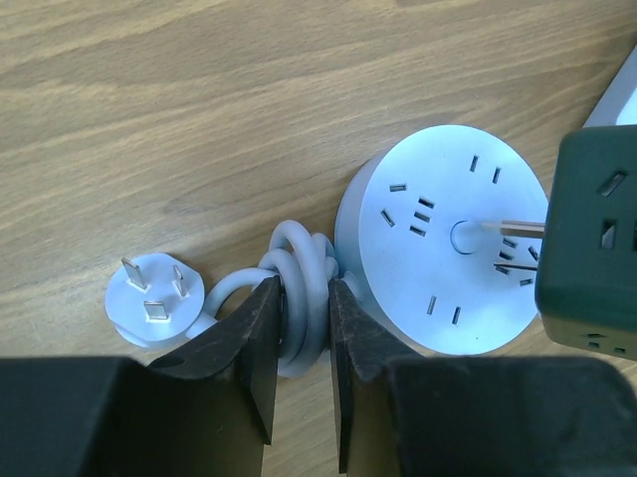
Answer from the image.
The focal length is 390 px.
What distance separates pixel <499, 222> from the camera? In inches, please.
~6.6 inches
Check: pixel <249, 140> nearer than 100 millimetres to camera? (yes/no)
No
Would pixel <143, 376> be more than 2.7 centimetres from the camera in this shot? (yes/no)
Yes
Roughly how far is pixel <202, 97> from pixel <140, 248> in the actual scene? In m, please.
~0.074 metres
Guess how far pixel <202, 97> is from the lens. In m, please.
~0.178 metres
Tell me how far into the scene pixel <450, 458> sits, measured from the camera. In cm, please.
~2.9 centimetres
